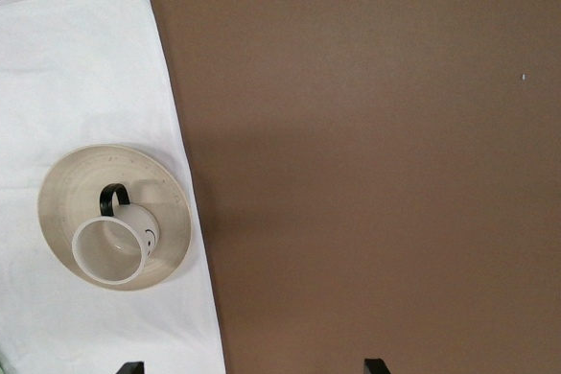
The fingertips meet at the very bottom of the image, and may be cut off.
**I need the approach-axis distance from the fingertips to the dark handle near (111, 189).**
13.5 in.

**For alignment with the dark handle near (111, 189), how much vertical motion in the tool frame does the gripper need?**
Up 3.0 in.

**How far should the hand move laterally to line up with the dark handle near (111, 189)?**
Left 8.3 in.

